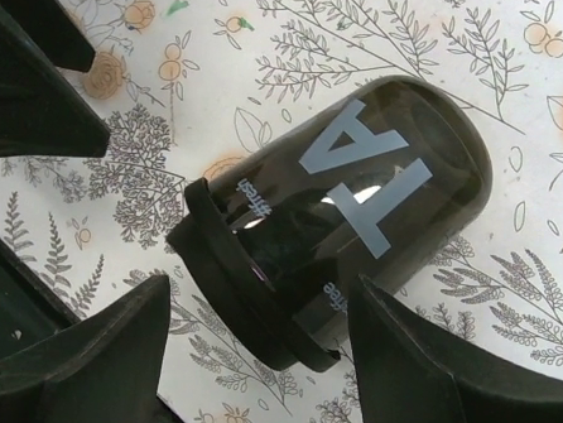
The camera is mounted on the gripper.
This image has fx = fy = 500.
[INFO] the black coffee cup at (364, 190) lateral position vs fingertips (millimetres; use signs: + is right): 34
[INFO] gripper advance needed to reach the black coffee cup at (364, 190) (millimetres): 29
